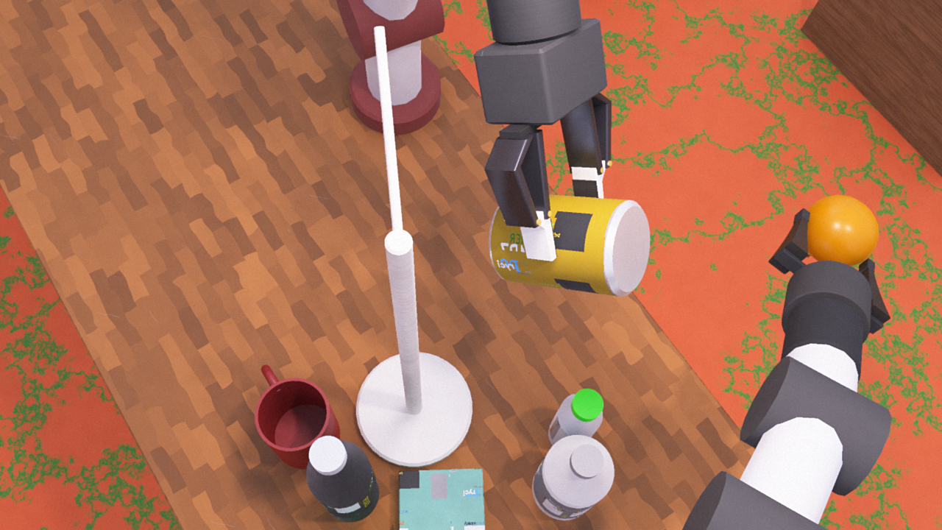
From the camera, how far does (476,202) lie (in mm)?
1094

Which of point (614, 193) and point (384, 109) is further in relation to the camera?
point (614, 193)

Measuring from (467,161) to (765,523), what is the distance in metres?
0.631

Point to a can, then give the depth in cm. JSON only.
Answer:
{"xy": [583, 244], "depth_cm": 65.6}

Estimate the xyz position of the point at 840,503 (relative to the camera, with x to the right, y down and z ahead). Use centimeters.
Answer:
(69.4, 44.9, 166.2)

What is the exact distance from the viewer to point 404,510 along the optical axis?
3.019 feet

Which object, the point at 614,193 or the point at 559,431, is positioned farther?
the point at 614,193

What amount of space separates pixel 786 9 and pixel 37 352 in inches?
71.42

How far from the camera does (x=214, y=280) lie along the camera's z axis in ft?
3.419

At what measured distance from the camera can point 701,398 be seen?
39.72 inches

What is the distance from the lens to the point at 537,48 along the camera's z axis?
0.594 meters

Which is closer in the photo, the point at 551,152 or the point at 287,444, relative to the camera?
the point at 287,444

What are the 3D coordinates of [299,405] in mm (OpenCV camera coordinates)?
(-192, 157, 985)

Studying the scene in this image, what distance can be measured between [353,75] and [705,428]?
0.604m

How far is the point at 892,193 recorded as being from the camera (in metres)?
1.922

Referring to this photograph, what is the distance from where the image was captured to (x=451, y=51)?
2.022 meters

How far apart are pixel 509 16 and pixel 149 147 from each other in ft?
2.174

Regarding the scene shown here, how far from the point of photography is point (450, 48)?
2.025 metres
